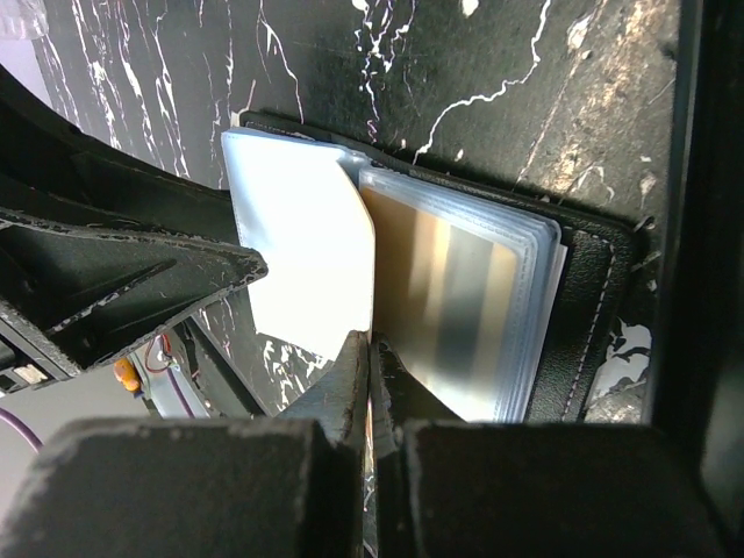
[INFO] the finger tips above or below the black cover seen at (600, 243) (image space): Below
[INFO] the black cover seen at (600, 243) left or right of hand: Right
